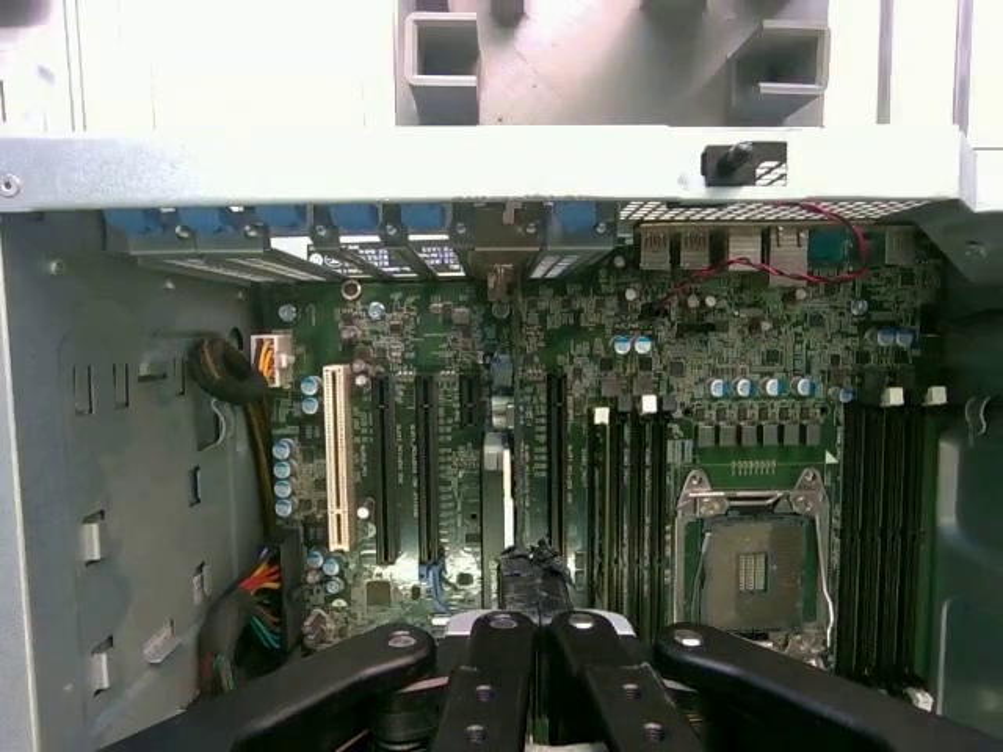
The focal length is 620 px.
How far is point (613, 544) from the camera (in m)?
0.297
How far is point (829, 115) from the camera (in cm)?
30.3
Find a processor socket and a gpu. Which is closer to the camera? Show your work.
Processor socket: pixel (753, 566), depth: about 29.9 cm
Gpu: pixel (499, 472), depth: about 23.3 cm
Comparison: 23.3 < 29.9
Closer to the camera: gpu
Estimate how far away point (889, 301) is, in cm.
29.3
